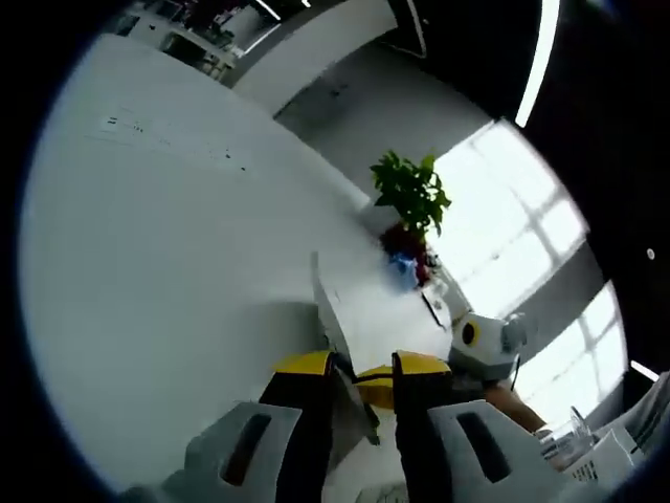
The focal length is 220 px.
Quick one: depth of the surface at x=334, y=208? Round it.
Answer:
60cm.
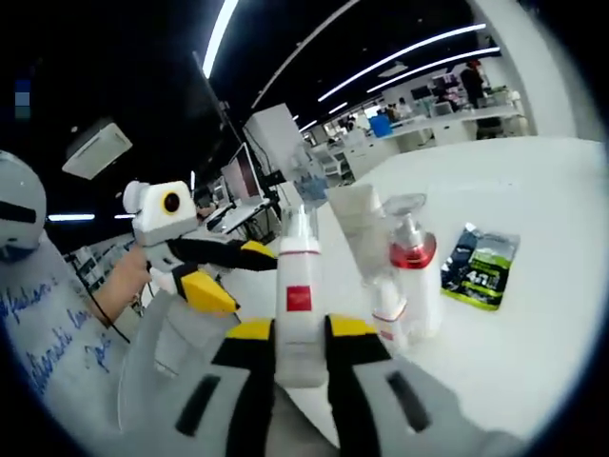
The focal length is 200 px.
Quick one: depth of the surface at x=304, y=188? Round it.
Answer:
399cm.
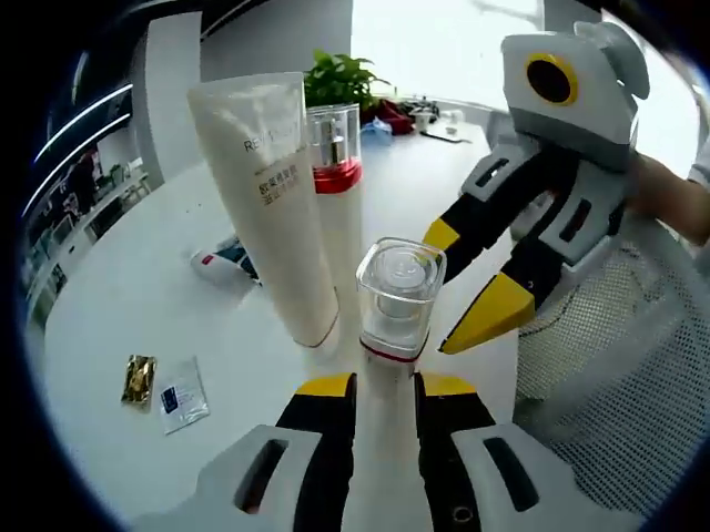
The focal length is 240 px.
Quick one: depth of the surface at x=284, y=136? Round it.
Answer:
8cm.
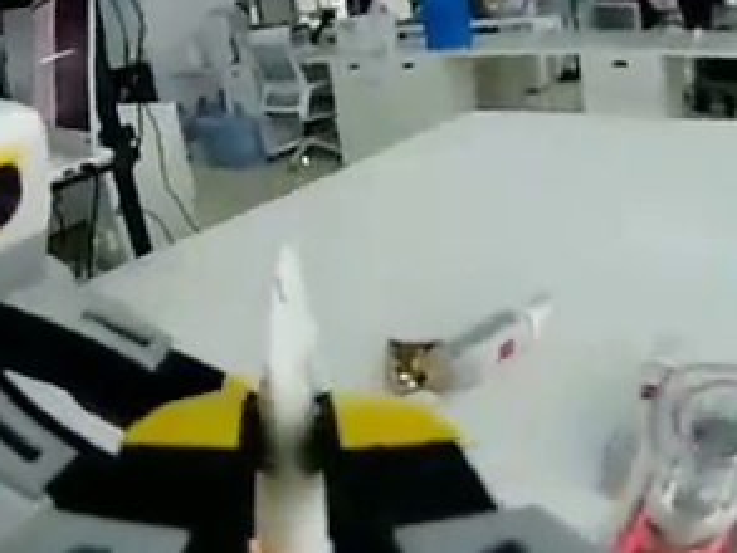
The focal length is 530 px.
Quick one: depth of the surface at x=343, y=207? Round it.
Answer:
71cm.
